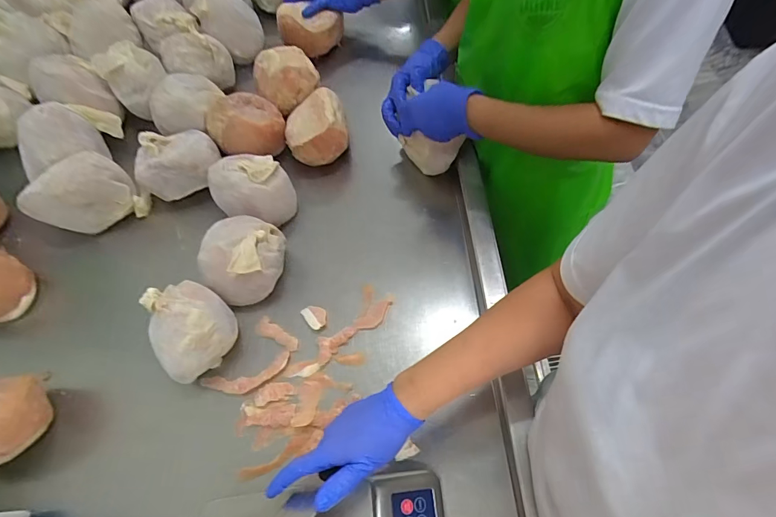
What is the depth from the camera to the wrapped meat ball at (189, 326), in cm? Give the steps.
Edge pixels: (169, 285), (192, 382)
Actual size across the line of sight ≈ 14.6 cm
Size in the image = √((192 - 169)² + (382 - 285)²) = 100 px
Focal length ≈ 400 px
Depth = focal length × actual size / size in the image = 400 × 14.6 / 100 = 58.4 cm
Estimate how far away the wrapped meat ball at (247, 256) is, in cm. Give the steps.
Edge pixels: (241, 215), (241, 307)
Actual size across the line of sight ≈ 14.6 cm
Size in the image = 307 - 215 = 92 px
Depth = focal length × actual size / size in the image = 400 × 14.6 / 92 = 63.5 cm
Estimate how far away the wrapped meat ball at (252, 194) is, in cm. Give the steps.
Edge pixels: (209, 191), (296, 191)
Actual size across the line of sight ≈ 15.2 cm
Size in the image = 296 - 209 = 87 px
Depth = focal length × actual size / size in the image = 400 × 15.2 / 87 = 69.9 cm
